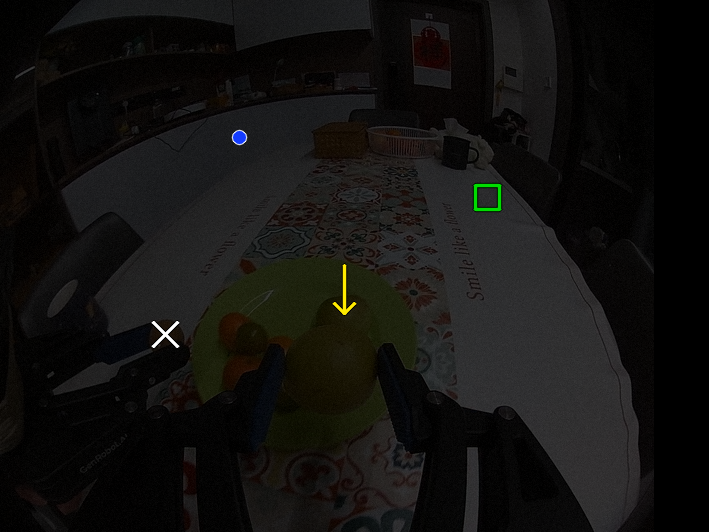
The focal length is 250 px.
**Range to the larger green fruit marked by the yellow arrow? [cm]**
Its depth is about 21.1 cm.

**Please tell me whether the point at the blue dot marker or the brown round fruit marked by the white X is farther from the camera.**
I'd go with the point at the blue dot marker.

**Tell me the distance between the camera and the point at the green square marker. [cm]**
It's about 49.5 cm away.

